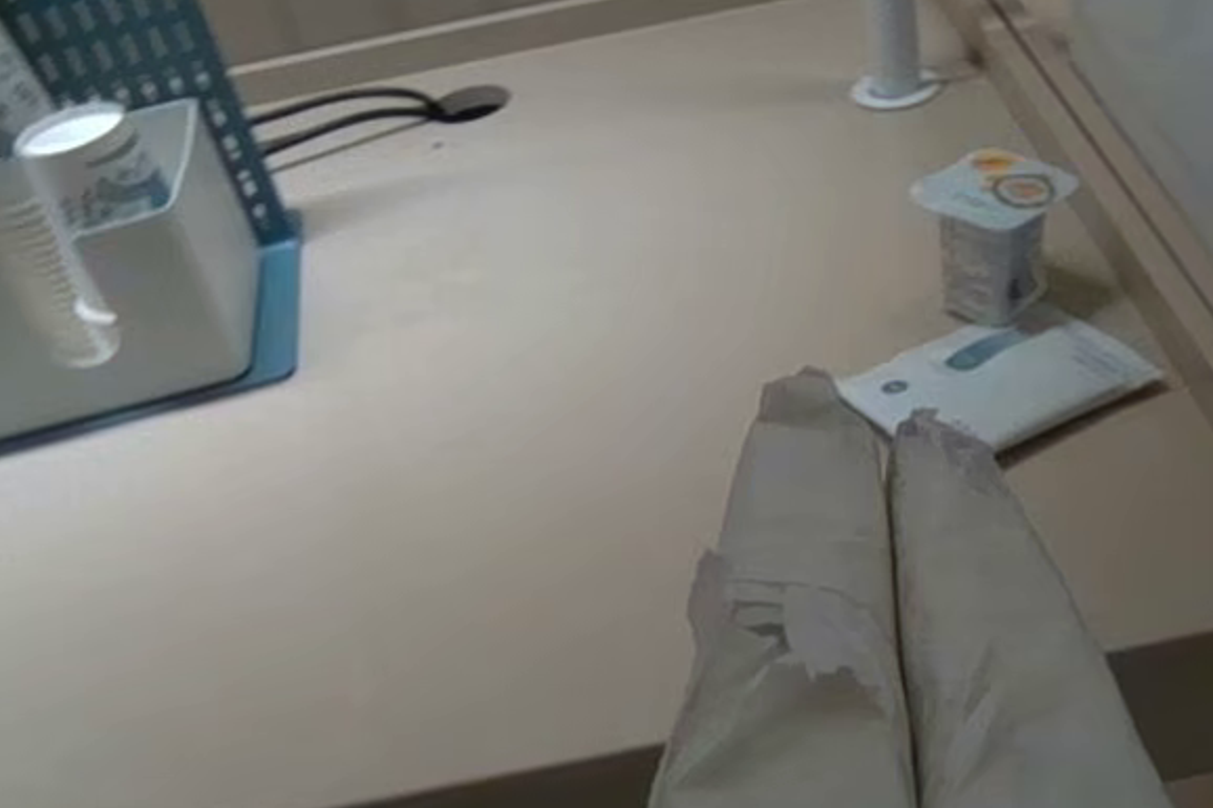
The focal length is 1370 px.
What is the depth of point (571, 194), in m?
0.83
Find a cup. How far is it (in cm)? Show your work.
Location: (89, 162)
Edge pixels: (60, 109), (121, 219)
Apparent size = √((121 − 60)² + (219 − 109)²) = 126 px
Physical size ≈ 6.0 cm
Depth = focal length × physical size / apparent size = 1370 × 6.0 / 126 = 65.2 cm
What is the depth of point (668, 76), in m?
0.94
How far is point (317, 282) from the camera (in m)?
0.80
